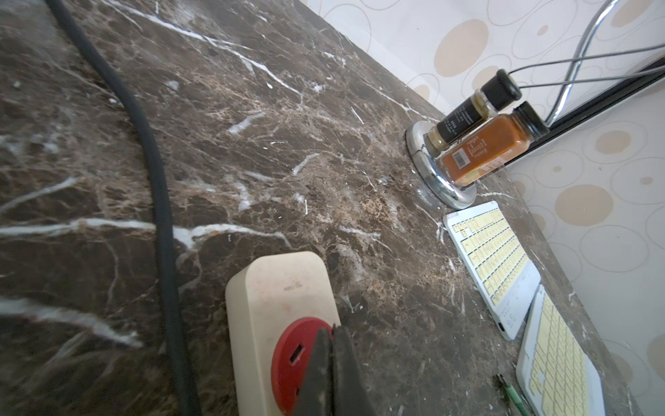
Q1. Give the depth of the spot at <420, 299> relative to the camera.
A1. around 210 mm

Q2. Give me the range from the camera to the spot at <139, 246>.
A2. around 109 mm

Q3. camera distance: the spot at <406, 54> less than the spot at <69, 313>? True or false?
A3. false

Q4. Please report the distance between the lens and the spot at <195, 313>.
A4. around 110 mm

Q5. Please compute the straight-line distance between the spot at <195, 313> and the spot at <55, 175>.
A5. around 84 mm

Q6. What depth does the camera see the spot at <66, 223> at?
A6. around 98 mm

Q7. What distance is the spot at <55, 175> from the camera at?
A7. around 103 mm

